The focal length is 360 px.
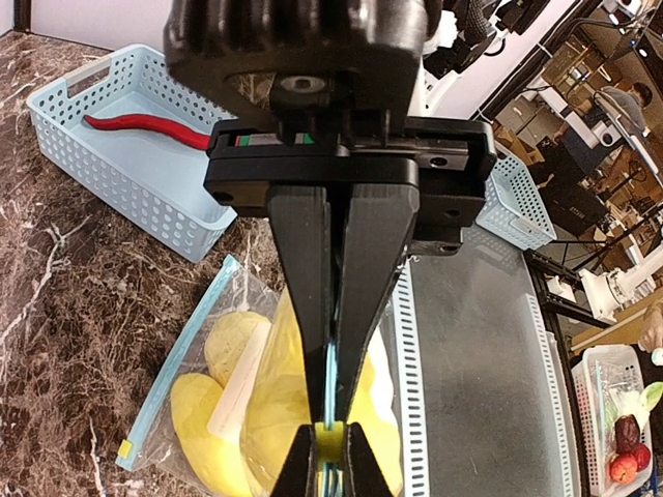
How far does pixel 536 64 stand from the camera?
55.8 centimetres

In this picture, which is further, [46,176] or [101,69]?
[101,69]

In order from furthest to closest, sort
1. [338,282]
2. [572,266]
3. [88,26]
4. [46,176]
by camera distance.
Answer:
1. [572,266]
2. [88,26]
3. [46,176]
4. [338,282]

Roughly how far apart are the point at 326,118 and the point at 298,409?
0.326ft

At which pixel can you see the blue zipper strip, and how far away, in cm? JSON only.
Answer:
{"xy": [332, 383], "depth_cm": 10.3}

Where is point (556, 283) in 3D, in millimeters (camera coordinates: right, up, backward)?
(563, -80, -725)

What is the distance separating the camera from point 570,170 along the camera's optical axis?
9.137 feet

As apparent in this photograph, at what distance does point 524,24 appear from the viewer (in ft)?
1.042

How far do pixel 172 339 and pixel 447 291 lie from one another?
41.2 centimetres

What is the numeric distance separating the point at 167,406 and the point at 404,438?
0.266m

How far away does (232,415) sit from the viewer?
24.7 cm

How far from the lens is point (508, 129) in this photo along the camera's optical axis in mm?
3235

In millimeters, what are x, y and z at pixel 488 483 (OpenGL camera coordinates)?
(228, -321, -379)

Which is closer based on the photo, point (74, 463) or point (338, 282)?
point (338, 282)

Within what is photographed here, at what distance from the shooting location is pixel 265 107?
0.065 m

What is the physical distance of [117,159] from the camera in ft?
1.289

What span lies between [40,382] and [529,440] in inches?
25.90

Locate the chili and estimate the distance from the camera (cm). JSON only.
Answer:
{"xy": [145, 126], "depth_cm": 42.9}

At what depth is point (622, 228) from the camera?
3035mm
